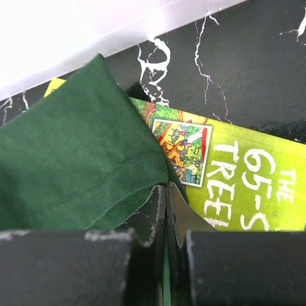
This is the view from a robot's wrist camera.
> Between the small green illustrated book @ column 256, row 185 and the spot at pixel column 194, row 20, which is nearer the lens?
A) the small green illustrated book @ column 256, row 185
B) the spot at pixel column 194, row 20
A)
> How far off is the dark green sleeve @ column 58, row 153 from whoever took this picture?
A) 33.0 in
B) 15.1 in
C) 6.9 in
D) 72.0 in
C)
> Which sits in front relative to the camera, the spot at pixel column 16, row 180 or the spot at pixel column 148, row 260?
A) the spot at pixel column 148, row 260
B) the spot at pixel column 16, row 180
A)
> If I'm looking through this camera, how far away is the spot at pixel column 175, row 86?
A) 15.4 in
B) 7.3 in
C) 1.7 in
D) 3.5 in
B)
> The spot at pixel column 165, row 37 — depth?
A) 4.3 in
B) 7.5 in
B)
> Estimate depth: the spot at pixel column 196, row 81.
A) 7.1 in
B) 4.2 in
A)
